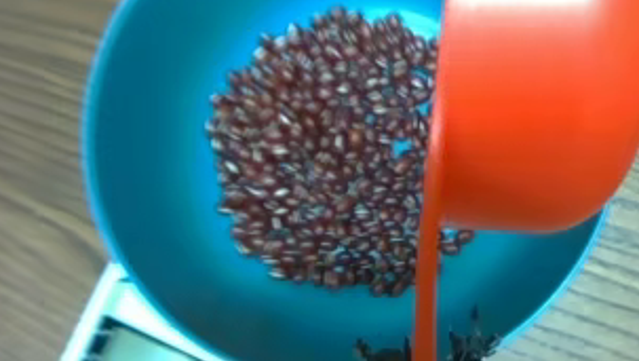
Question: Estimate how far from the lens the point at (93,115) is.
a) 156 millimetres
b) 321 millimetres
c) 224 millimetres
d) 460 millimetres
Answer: c

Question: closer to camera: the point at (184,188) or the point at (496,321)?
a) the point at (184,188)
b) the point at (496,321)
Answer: b

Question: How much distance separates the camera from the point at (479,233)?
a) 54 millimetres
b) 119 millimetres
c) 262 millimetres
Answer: c

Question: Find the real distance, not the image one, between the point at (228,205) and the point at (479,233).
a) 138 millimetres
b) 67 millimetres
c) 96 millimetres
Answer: c

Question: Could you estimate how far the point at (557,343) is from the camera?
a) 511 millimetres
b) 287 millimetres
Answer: b

